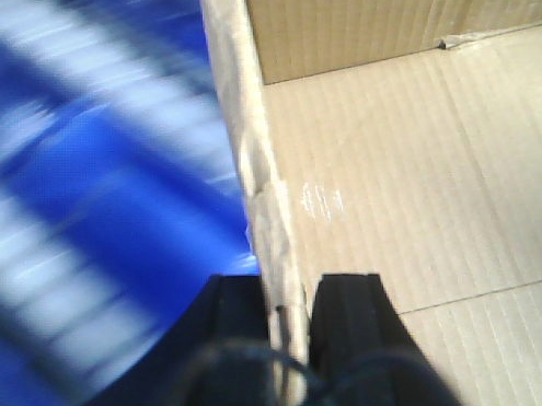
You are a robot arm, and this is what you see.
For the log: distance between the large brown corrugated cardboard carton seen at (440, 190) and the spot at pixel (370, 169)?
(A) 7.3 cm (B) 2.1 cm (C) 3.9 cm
(C) 3.9 cm

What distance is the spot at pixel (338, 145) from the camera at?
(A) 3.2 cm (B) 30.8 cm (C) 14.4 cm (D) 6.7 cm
(B) 30.8 cm

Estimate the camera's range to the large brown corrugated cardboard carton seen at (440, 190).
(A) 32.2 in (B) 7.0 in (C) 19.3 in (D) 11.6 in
(D) 11.6 in

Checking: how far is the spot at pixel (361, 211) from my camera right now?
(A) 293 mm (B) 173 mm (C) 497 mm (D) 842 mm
(A) 293 mm

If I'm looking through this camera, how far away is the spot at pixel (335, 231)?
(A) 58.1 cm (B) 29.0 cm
(B) 29.0 cm

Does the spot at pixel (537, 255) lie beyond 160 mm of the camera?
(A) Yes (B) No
(A) Yes

